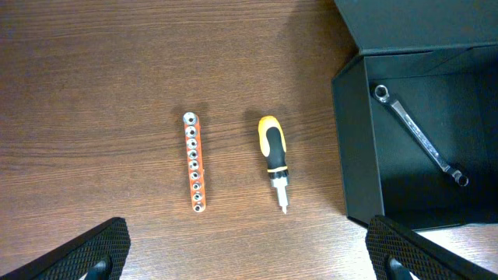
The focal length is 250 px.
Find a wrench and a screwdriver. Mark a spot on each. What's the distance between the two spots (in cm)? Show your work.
Wrench: pixel (390, 101), depth ≈ 33.2 cm
Screwdriver: pixel (272, 140), depth ≈ 29.4 cm
Offset across the image ≈ 16.7 cm
Depth offset = 33.2 - 29.4 = 3.8 cm
Total distance = √(offset across the image² + depth offset²) = √(16.7² + 3.8²) = 17.1 cm
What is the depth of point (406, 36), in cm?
26.5
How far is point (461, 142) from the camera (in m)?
0.332
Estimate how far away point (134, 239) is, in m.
0.307
